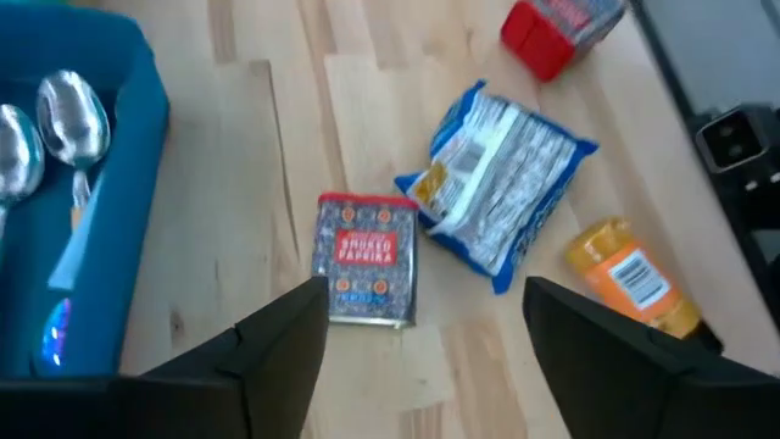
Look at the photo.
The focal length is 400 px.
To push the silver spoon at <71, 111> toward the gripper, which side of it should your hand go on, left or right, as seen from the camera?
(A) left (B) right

(A) left

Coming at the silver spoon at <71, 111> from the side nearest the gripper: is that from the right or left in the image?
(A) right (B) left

(A) right

